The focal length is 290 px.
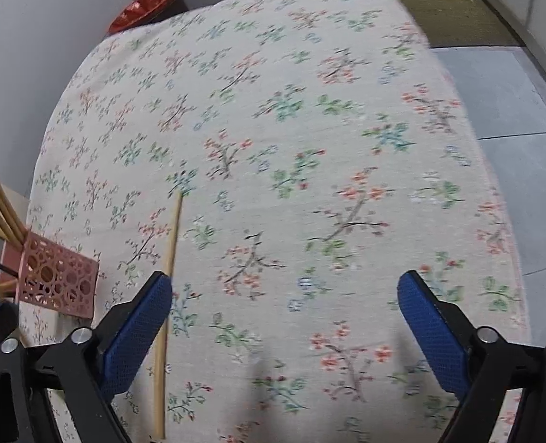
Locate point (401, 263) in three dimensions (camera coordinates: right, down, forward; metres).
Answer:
(0.087, 0.030, 0.186)

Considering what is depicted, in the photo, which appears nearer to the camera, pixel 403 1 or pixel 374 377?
pixel 374 377

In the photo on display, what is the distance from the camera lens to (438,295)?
6.63 inches

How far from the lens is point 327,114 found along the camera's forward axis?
25.1cm

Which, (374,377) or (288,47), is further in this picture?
(288,47)

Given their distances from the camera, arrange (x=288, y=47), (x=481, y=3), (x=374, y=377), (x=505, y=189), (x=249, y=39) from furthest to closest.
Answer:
1. (x=481, y=3)
2. (x=505, y=189)
3. (x=249, y=39)
4. (x=288, y=47)
5. (x=374, y=377)

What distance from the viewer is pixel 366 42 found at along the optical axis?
0.867 feet

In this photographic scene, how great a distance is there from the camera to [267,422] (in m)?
0.177

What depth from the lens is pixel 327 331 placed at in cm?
18.8

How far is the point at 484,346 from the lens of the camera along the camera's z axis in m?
0.060

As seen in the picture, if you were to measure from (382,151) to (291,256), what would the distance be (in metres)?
0.111

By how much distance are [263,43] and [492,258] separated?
1.106 feet

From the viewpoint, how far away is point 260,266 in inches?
8.81

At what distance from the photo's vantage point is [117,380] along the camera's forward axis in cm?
6.9

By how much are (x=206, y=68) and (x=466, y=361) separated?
0.387m

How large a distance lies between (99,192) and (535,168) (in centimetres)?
77.7

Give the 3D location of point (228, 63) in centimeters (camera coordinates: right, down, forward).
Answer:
(-5.7, -19.4, 32.4)

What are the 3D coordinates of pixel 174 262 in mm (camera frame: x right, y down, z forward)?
(-88, 38, 253)

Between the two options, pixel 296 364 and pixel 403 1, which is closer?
pixel 296 364

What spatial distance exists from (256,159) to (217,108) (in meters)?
0.092

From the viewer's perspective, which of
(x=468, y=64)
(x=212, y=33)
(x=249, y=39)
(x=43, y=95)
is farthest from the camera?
(x=468, y=64)

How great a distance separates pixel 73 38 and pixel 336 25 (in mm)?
739

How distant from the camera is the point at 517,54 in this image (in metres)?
0.500
